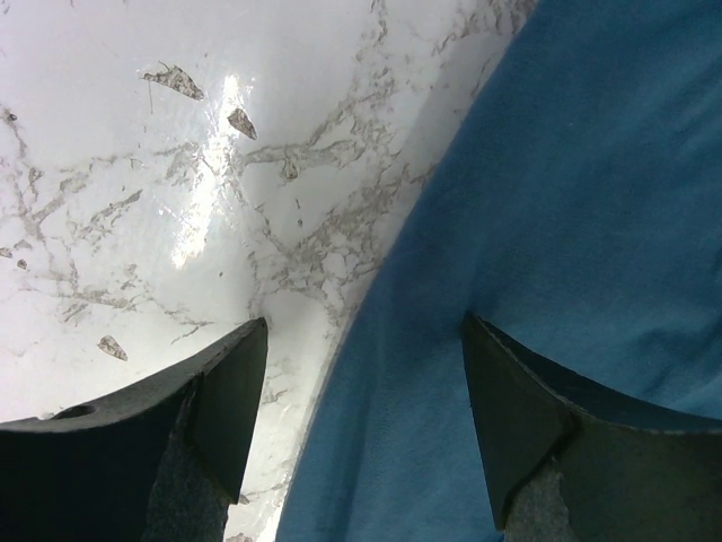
The fingertips would come level with the cloth at (565, 223) after a forward move of twenty-two millimetres.
The horizontal offset in the image from the tool tip to the cloth at (565, 223) is sixty-six millimetres to the right.
